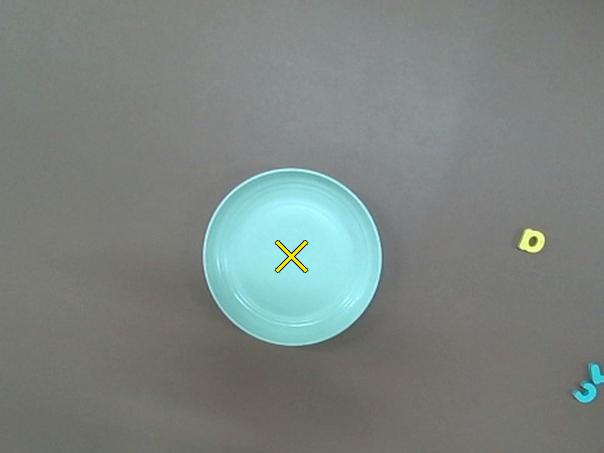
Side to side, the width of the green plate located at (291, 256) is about 19.8 cm.
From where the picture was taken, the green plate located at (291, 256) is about 57.0 cm away.
